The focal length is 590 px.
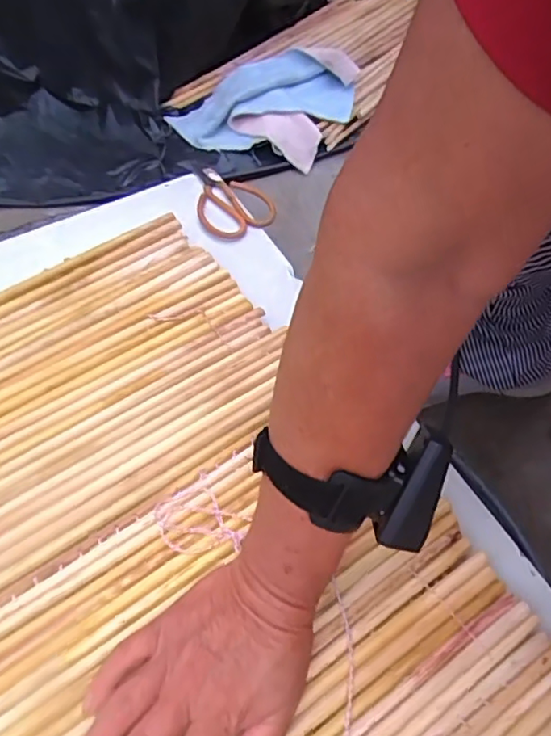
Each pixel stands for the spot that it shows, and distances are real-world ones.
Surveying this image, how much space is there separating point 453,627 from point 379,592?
0.05m

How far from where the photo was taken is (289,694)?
33.2 centimetres

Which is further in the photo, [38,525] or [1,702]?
[38,525]

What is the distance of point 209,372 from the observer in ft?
1.60

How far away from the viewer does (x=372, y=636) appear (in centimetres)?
37.2

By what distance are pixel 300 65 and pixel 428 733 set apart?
98.7cm

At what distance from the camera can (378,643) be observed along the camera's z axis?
0.37 metres

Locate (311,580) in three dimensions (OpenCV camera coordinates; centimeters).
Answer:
(2.2, 12.1, 33.6)

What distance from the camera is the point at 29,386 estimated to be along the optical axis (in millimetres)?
483

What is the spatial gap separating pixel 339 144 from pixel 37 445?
722 millimetres

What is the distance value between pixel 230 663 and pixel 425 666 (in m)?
0.12

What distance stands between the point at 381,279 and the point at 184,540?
0.26m

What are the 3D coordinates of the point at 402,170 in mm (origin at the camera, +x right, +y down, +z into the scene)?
(45, -69, 204)

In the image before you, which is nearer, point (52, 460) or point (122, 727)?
point (122, 727)

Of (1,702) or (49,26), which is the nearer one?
(1,702)

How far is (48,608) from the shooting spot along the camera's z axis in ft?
1.29

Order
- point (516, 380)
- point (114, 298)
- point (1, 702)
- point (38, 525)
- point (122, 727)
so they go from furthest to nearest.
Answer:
point (516, 380) > point (114, 298) > point (38, 525) > point (1, 702) > point (122, 727)

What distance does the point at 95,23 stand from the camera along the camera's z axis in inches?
36.32

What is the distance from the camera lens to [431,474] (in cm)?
32.8

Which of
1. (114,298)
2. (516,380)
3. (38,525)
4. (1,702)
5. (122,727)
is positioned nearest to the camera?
(122,727)

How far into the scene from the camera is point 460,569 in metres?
0.39

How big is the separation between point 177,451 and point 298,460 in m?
0.17

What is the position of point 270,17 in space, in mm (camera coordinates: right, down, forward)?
(-5, -649, 1102)
